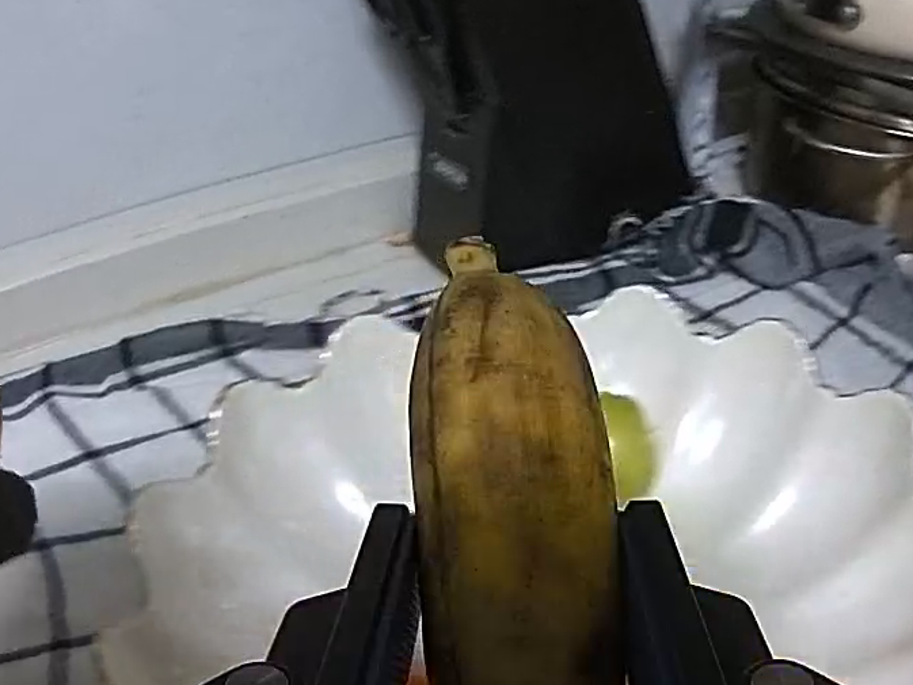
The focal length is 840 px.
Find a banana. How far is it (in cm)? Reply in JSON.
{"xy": [513, 484], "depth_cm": 10.5}
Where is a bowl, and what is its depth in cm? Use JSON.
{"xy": [791, 490], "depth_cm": 31.4}
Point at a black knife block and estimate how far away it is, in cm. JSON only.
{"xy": [566, 141], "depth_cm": 46.2}
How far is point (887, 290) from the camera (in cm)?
45.5
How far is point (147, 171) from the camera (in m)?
0.470
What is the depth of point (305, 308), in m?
0.487
